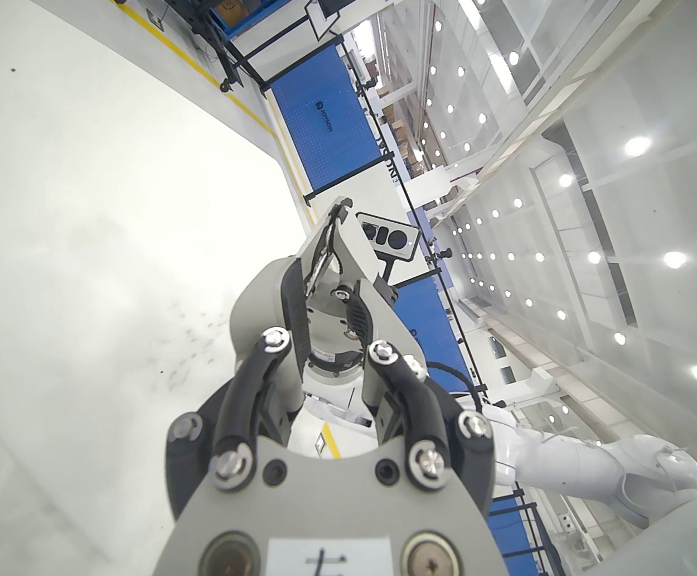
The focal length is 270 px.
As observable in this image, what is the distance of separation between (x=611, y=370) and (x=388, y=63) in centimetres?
738.1

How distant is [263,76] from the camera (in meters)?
2.914

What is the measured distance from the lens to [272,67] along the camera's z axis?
9.299 feet

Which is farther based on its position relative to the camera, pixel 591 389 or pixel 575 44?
pixel 591 389

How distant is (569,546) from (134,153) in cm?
651.2

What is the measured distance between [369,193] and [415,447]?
10.384ft

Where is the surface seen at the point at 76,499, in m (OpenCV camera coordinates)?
(-0.169, 0.131, 0.140)

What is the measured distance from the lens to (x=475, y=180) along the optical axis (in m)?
6.132

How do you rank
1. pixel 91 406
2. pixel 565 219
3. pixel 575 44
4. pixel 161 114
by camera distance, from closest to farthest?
1. pixel 91 406
2. pixel 161 114
3. pixel 575 44
4. pixel 565 219

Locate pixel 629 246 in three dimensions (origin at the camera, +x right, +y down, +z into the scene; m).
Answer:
(4.065, -0.591, 3.716)

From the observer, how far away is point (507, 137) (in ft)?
15.814

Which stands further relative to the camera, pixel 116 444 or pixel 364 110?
pixel 364 110

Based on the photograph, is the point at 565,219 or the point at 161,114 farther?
the point at 565,219

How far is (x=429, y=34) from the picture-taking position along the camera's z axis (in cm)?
500.8

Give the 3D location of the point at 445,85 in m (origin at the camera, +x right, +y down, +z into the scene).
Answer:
(2.094, -4.379, 5.645)

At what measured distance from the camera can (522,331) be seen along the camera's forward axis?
6337 millimetres

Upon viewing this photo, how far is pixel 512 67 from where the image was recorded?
4.142 m

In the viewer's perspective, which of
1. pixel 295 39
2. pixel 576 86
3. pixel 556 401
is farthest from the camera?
pixel 556 401

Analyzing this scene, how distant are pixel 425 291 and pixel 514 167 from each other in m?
4.155

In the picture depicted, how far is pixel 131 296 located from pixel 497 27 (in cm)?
612.7

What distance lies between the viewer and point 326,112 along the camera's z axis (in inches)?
115.84

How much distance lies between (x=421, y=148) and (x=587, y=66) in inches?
147.01

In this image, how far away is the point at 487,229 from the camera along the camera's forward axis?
669.9 centimetres
